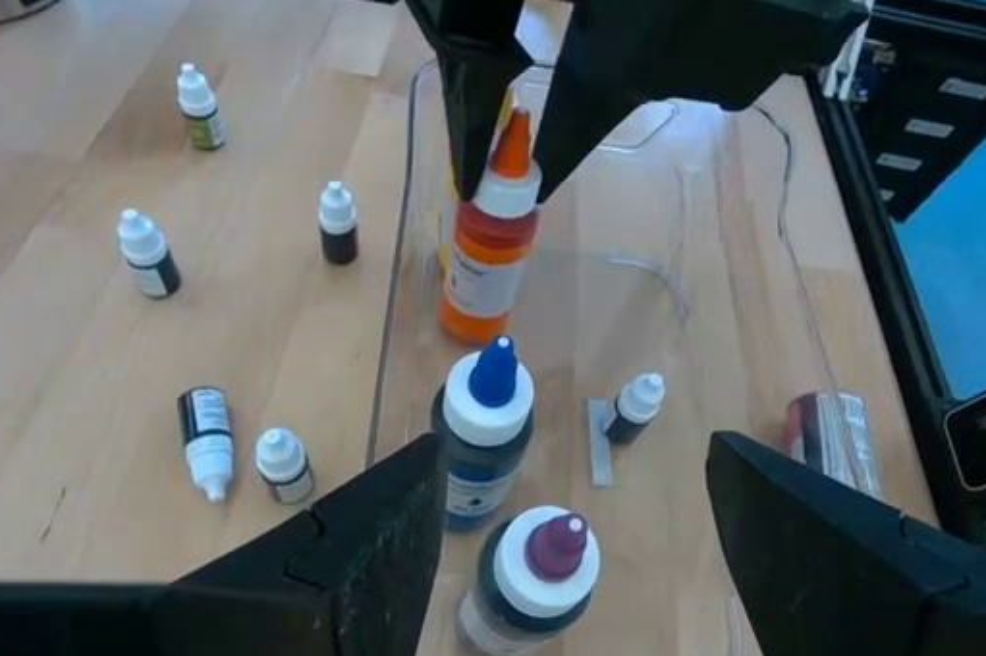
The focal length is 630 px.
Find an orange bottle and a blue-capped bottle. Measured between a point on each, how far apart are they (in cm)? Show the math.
Orange bottle: pixel (494, 218), depth ≈ 24.6 cm
Blue-capped bottle: pixel (483, 402), depth ≈ 18.8 cm
Offset across the image ≈ 6.7 cm
Depth offset = 24.6 - 18.8 = 5.8 cm
Distance = √(offset across the image² + depth offset²) = √(6.7² + 5.8²) = 8.9 cm
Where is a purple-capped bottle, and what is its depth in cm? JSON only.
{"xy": [539, 568], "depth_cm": 16.2}
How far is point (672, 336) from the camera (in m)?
0.342
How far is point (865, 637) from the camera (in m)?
0.064
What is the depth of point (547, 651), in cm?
24.6
